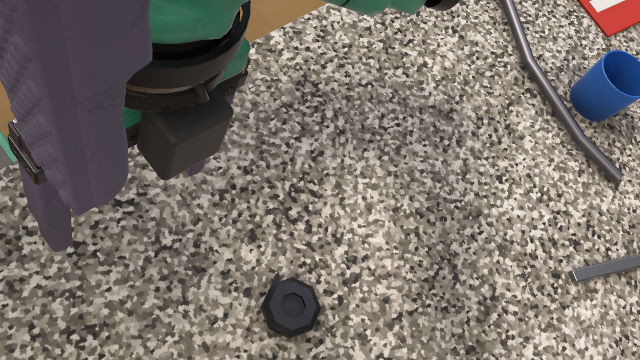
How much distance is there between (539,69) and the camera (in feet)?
2.213

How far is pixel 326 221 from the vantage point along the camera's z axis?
54.4 centimetres

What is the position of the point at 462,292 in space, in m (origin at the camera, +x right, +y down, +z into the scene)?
(0.131, 0.103, 0.552)

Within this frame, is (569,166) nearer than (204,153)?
No

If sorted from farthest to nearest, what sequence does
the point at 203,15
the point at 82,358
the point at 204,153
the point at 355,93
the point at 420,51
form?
the point at 420,51, the point at 355,93, the point at 82,358, the point at 204,153, the point at 203,15

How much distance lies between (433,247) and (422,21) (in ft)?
0.876

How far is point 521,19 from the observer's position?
0.720 meters

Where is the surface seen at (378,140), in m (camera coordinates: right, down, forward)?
(0.058, -0.039, 0.595)

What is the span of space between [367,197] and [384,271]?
72 mm

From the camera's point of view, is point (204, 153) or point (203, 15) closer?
point (203, 15)

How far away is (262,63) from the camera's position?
0.595 metres

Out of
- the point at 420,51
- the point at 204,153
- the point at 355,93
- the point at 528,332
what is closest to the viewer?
the point at 204,153

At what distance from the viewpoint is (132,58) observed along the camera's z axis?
73 millimetres

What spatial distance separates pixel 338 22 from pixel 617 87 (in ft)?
1.080

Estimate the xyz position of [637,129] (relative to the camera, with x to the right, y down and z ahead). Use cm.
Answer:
(36.9, -5.9, 69.7)

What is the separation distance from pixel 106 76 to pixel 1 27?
12mm

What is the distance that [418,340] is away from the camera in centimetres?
52.2

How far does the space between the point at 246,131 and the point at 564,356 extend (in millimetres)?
360

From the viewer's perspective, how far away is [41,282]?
46.0cm

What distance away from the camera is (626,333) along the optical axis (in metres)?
0.581

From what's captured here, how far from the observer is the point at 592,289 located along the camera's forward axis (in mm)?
591

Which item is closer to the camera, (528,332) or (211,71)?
(211,71)

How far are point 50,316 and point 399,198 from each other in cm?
31.6
